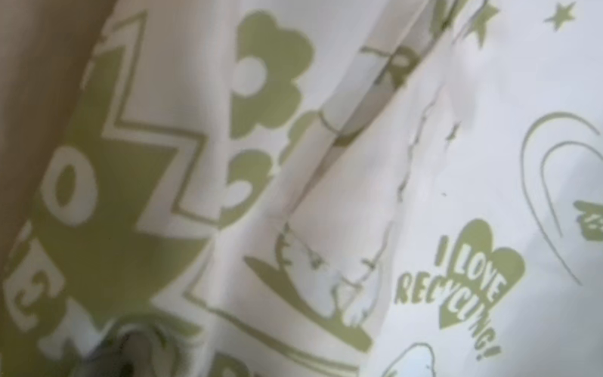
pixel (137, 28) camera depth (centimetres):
6.5
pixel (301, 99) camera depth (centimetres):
7.9
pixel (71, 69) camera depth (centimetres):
7.0
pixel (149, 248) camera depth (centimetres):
6.8
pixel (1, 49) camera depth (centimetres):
6.1
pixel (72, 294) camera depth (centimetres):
6.6
